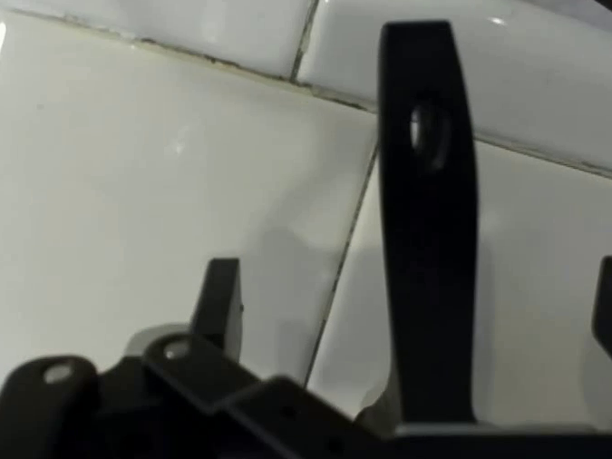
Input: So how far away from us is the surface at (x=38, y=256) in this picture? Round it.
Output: 19 cm
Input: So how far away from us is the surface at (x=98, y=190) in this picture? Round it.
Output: 18 cm
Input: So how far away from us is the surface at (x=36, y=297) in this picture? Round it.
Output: 19 cm
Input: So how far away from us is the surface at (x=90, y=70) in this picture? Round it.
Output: 18 cm
